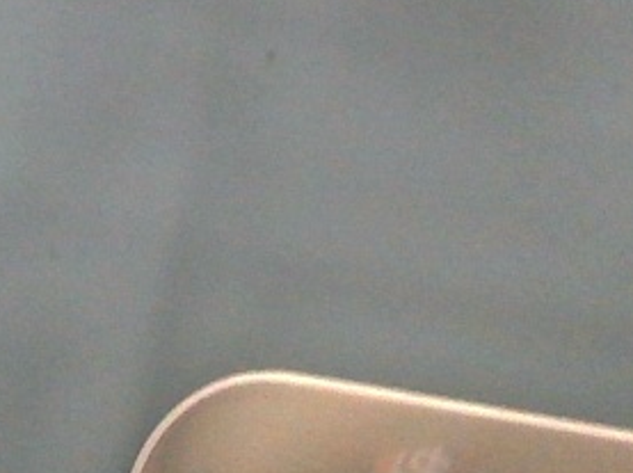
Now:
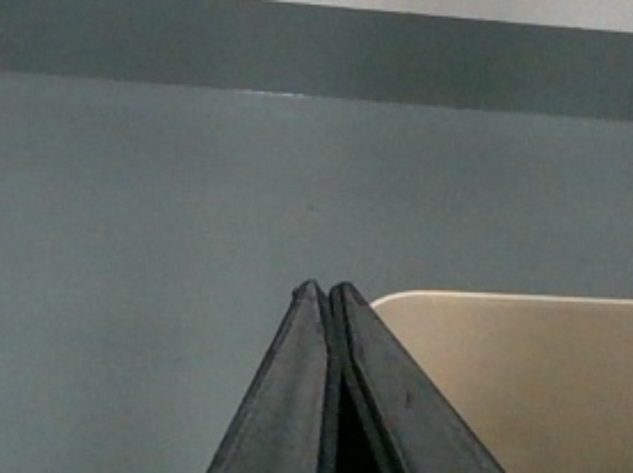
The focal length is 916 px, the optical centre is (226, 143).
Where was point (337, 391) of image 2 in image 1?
on the gripper
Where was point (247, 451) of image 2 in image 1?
on the gripper
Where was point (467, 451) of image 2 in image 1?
on the gripper
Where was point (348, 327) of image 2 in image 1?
on the gripper
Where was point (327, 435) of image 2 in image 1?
on the gripper
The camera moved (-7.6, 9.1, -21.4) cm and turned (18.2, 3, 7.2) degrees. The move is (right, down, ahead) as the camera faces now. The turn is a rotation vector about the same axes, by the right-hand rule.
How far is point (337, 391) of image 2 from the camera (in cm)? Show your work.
Same point in image 1: it moves with the camera, so can't triangulate
Estimated depth ≈ 8.0 cm
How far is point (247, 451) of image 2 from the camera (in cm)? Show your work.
Same point in image 1: it moves with the camera, so can't triangulate
Estimated depth ≈ 7.2 cm
